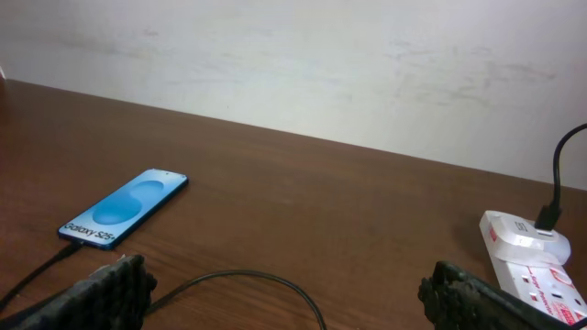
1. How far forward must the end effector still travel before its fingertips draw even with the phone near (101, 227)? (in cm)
20.7
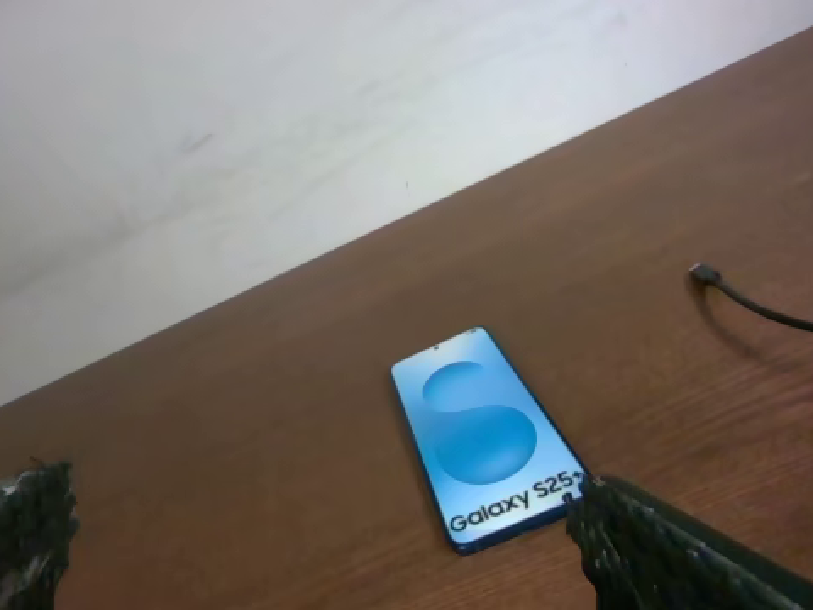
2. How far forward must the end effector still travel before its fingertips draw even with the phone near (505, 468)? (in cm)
15.4
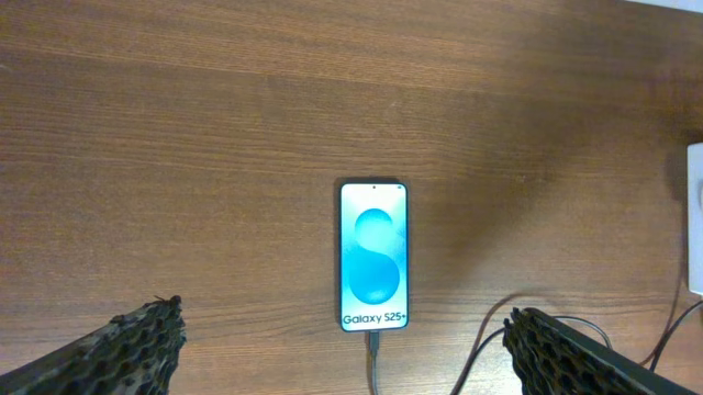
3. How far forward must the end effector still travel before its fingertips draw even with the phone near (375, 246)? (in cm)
25.3
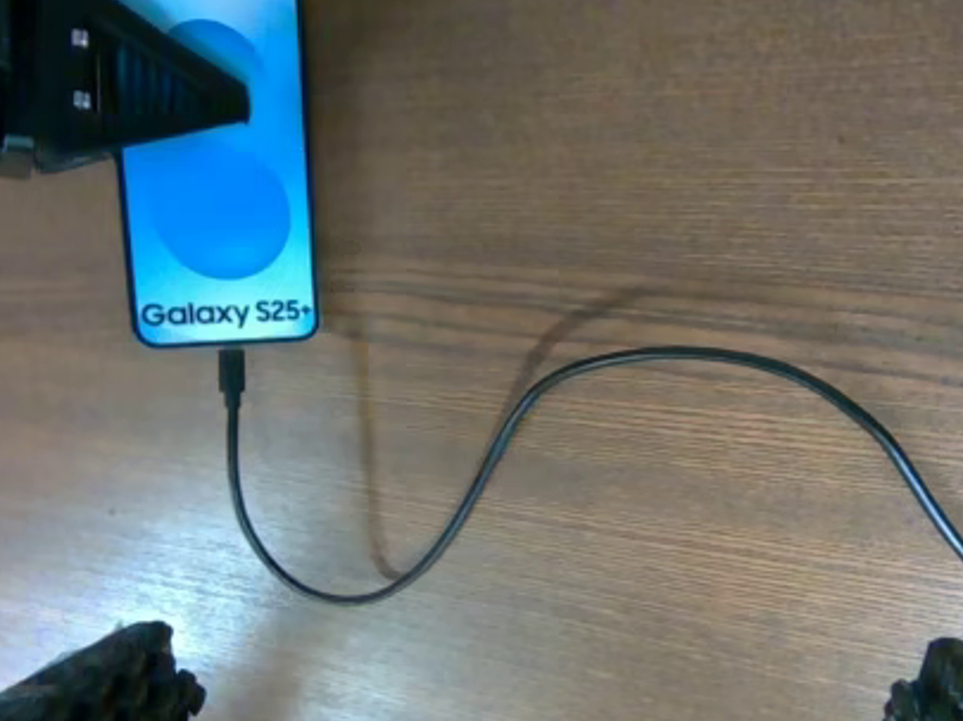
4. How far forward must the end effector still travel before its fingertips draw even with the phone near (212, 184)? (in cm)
25.5
